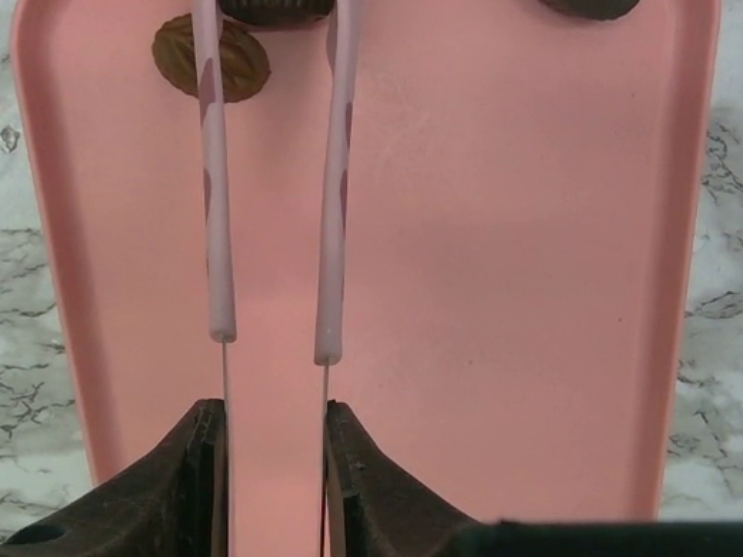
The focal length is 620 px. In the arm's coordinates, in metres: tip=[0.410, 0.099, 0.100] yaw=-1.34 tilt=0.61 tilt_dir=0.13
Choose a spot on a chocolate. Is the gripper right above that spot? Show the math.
Chocolate: pixel (243, 53)
Going straight down, the gripper lands at: (270, 329)
Error right in the picture ≈ -0.006 m
Error up in the picture ≈ 0.091 m
Picture right, in the arm's axes = (cos(yaw), sin(yaw)) = (cos(-1.34), sin(-1.34)) = (0.229, -0.973)
Picture up, in the arm's axes = (-sin(yaw), cos(yaw)) = (0.973, 0.229)
Move = error right × picture right + error up × picture up = -0.006 × (0.229, -0.973) + 0.091 × (0.973, 0.229) = (0.087, 0.027) m
New position = tip + move = (0.410, 0.099) + (0.087, 0.027) = (0.497, 0.126) m
Length of the move = √(0.087² + 0.027²) = 0.091 m
Lined up (within 0.02 m)? 0.091 ≥ 0.02, so no
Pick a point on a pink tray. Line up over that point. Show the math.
Pink tray: pixel (533, 110)
Going straight down, the gripper lands at: (270, 329)
Error right in the picture ≈ 0.092 m
Error up in the picture ≈ 0.075 m
Picture right, in the arm's axes = (cos(yaw), sin(yaw)) = (cos(-1.34), sin(-1.34)) = (0.229, -0.973)
Picture up, in the arm's axes = (-sin(yaw), cos(yaw)) = (0.973, 0.229)
Move = error right × picture right + error up × picture up = 0.092 × (0.229, -0.973) + 0.075 × (0.973, 0.229) = (0.094, -0.072) m
New position = tip + move = (0.410, 0.099) + (0.094, -0.072) = (0.504, 0.027) m
Length of the move = √(0.094² + (-0.072)²) = 0.118 m
Lined up to begin with (within 0.02 m)? 0.118 ≥ 0.02, so no
